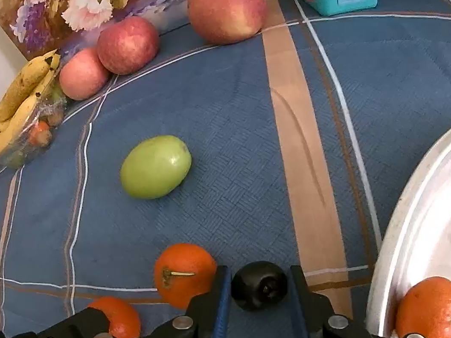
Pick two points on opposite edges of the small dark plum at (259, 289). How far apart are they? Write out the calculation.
True size ~ 2.3 cm
Endpoints: (252, 262), (265, 307)
Apparent size = sqrt((265 - 252)**2 + (307 - 262)**2) = 47 px
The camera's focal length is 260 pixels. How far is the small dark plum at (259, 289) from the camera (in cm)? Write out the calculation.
Depth = focal length * true size / apparent size = 260 * 2.3 / 47 = 12.7 cm
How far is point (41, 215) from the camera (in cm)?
22.6
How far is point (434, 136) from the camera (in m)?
0.133
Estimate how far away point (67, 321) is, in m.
0.099
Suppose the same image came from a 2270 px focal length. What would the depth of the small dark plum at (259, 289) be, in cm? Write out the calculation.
Depth = focal length * true size / apparent size = 2270 * 2.3 / 47 = 111.1 cm
